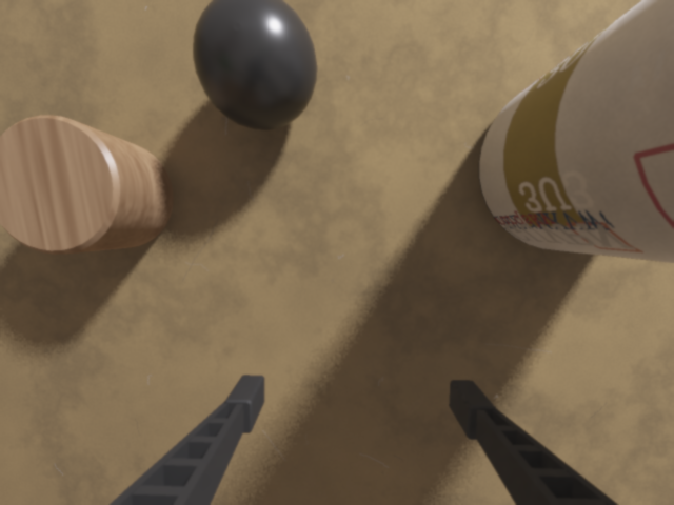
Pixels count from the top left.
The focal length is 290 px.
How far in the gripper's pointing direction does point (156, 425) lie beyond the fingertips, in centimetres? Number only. 2.8
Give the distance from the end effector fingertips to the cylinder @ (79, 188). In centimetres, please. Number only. 11.1
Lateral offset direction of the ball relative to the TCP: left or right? left
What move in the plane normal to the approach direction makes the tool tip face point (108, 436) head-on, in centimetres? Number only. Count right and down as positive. -11.1, 3.9
